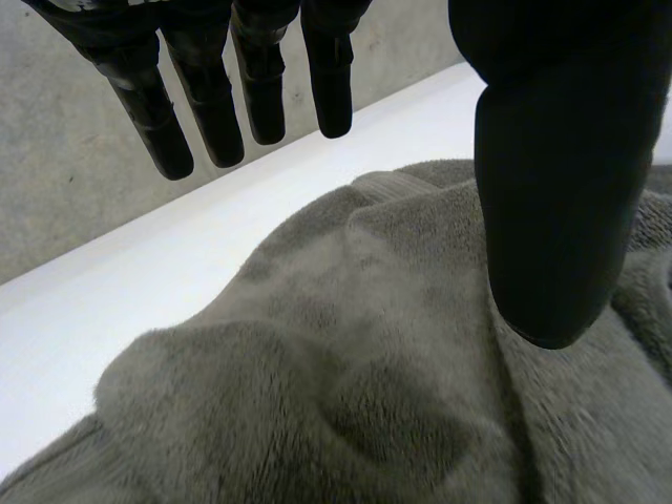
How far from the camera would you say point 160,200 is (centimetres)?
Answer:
72.2 cm.
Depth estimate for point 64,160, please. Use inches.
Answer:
25.0 in.
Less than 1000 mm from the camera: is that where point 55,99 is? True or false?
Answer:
True.
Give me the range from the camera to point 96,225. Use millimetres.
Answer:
681 mm.
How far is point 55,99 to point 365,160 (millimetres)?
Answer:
475 mm.
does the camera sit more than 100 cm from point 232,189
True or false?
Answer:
False.
